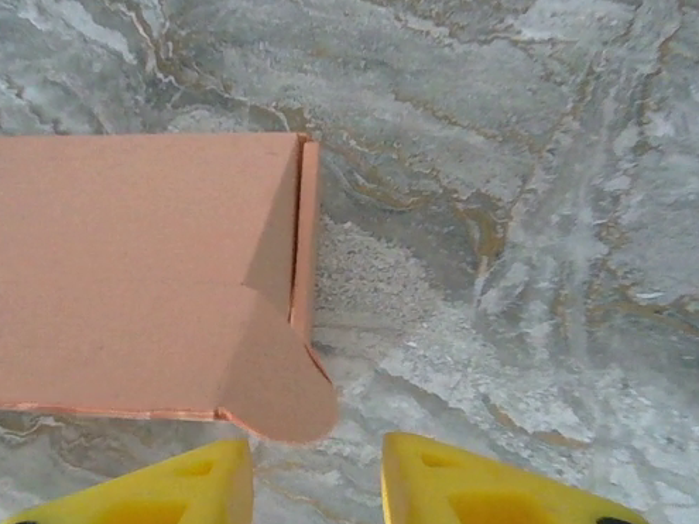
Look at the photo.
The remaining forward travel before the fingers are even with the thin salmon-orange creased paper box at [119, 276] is 5.1 cm.
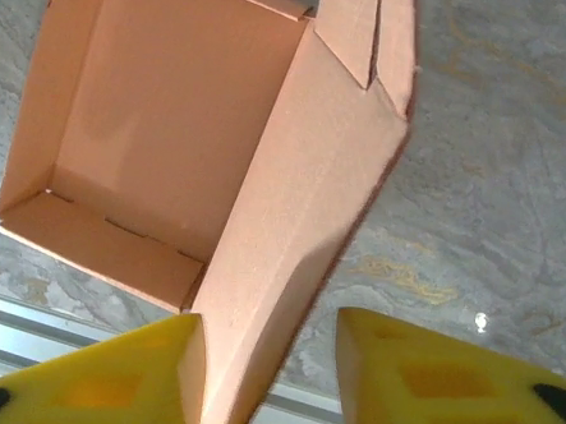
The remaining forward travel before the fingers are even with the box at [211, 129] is 16.3 cm.
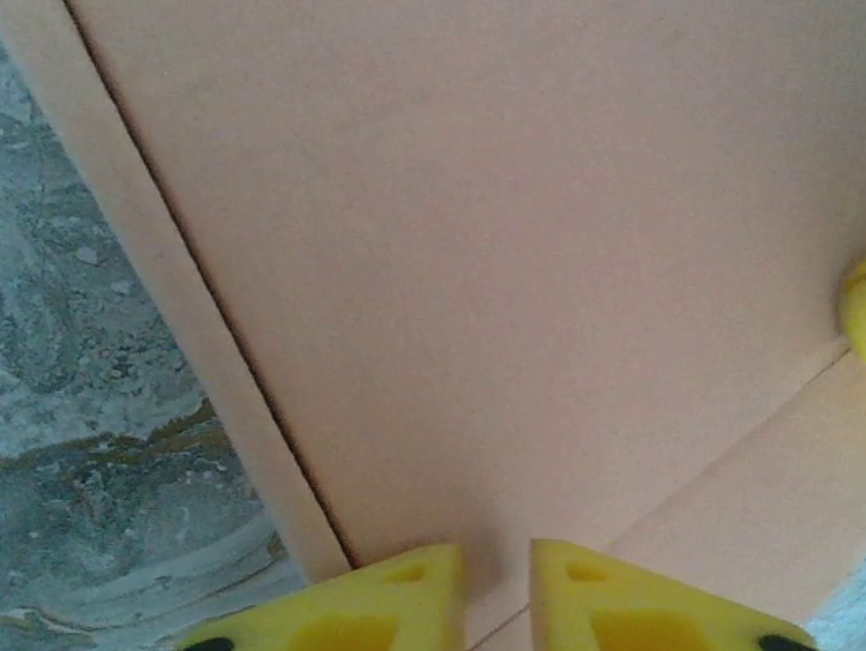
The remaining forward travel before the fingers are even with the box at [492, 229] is 1.7 cm.
